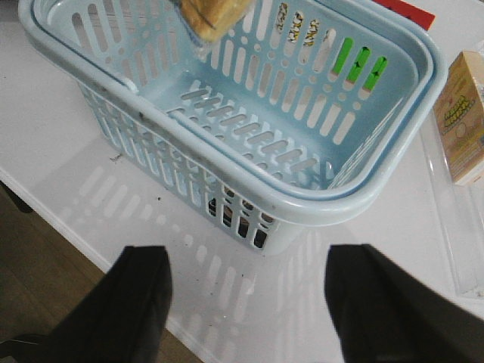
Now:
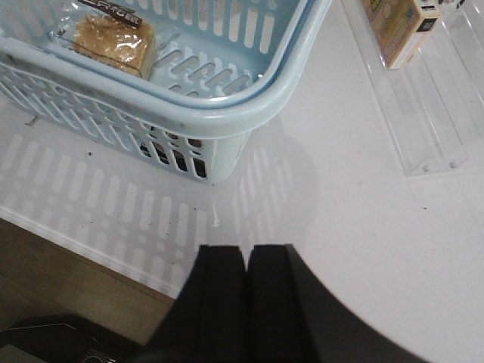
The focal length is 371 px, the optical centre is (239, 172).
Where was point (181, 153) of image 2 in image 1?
[248, 221]
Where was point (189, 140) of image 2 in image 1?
[263, 214]
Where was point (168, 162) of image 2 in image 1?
[230, 225]
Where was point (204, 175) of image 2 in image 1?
[260, 246]
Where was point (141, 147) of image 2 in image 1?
[209, 206]
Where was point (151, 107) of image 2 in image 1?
[250, 185]
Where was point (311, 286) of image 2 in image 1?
on the gripper
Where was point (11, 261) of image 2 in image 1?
[35, 271]
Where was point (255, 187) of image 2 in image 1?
[304, 269]
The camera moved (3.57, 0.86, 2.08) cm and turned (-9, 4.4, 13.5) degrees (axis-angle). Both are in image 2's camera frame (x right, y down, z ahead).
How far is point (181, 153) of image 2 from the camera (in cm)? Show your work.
Same point in image 1: (248, 221)
Lens distortion: small
Corrected for the turn = (248, 221) rotated by (9, -4.4, -13.5) degrees = (224, 163)
Parallax in x = 224 − 181 = 43 px
Pixels from centre = 224 − 239 = -15 px
Depth = (focal length × move right − pixels from centre × move ahead) ÷ parallax = (371 × 3.57 − (-15) × 2.08) ÷ 43 = (1324.47 − (-31.2)) ÷ 43 = 1355.67 ÷ 43 = 31.5 cm
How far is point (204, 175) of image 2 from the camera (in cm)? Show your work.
Same point in image 1: (260, 246)
Lens distortion: small
Corrected for the turn = (260, 246) rotated by (9, -4.4, -13.5) degrees = (241, 184)
Parallax in x = 241 − 204 = 37 px
Pixels from centre = 241 − 239 = 2 px
Depth = (focal length × move right − pixels from centre × move ahead) ÷ parallax = (371 × 3.57 − 2 × 2.08) ÷ 37 = (1324.47 − 4.16) ÷ 37 = 1320.31 ÷ 37 = 35.7 cm
